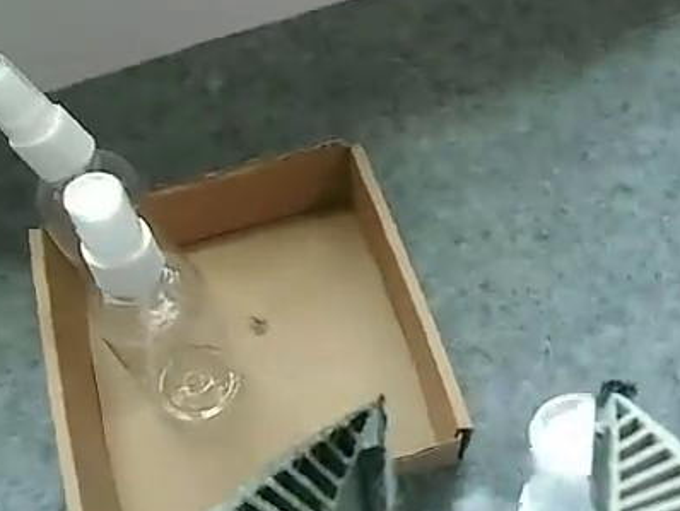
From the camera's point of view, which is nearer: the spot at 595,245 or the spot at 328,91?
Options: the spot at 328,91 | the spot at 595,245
the spot at 595,245
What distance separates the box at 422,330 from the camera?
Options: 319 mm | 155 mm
319 mm
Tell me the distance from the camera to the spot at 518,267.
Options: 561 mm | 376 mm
376 mm
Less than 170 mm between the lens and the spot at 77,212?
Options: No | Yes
No
